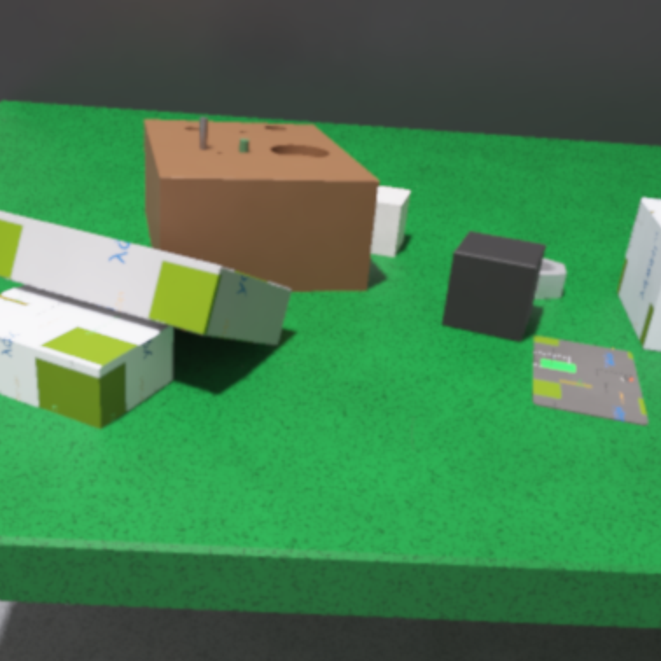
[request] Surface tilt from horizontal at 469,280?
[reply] 90 degrees
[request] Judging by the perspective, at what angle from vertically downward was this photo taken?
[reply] 66 degrees
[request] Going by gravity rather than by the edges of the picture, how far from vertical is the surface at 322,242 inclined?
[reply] 0 degrees
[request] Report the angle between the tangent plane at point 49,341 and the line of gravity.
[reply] 89 degrees
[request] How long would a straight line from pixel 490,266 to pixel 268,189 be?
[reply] 14 cm
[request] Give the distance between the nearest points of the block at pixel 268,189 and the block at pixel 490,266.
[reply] 6 cm
